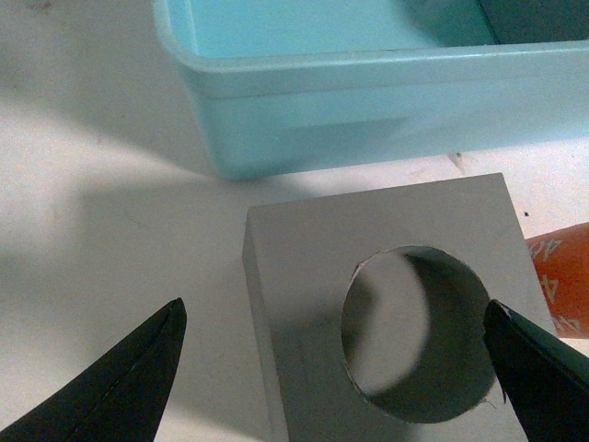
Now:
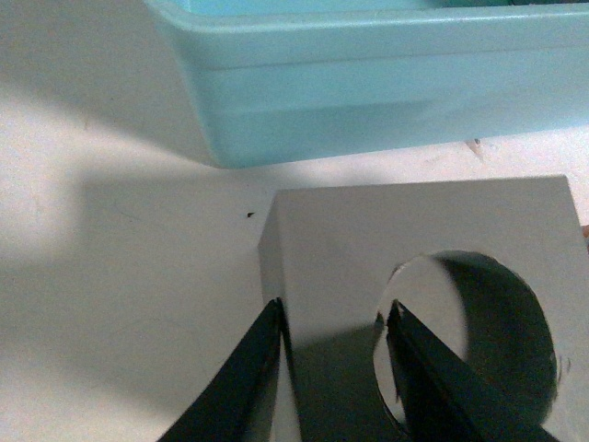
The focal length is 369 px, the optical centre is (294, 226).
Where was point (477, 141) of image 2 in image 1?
[458, 155]
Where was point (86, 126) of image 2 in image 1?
[100, 141]
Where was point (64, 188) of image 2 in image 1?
[80, 197]
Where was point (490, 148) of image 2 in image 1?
[471, 161]
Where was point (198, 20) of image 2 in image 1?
[203, 62]
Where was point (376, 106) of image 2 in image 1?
[360, 126]
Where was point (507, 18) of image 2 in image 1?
[462, 57]
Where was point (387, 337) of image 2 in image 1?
on the gripper
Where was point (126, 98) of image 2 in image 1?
[136, 116]
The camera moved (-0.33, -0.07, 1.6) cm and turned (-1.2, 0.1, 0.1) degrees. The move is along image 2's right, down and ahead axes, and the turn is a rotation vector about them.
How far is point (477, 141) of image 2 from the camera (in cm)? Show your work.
In image 1: (458, 155)
Lens distortion: small
Corrected for the turn = (458, 155) rotated by (1.2, -0.1, -0.1) degrees = (458, 147)
Parallax in x = 458 − 477 = -19 px
Pixels from centre = 458 − 294 = 164 px
Depth = (focal length × move right − pixels from centre × move ahead) ÷ parallax = (369 × (-0.33) − 164 × 1.6) ÷ (-19) = (-121.77 − 262.4) ÷ (-19) = -384.17 ÷ (-19) = 20.2 cm
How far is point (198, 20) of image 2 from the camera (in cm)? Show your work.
In image 1: (203, 62)
Lens distortion: small
Corrected for the turn = (203, 62) rotated by (1.2, -0.1, -0.1) degrees = (201, 53)
Parallax in y = 53 − 20 = 33 px
Pixels from centre = 53 − 226 = -173 px
Depth = (focal length × move down − pixels from centre × move ahead) ÷ parallax = (369 × (-0.07) − (-173) × 1.6) ÷ 33 = (-25.83 − (-276.8)) ÷ 33 = 250.97 ÷ 33 = 7.6 cm
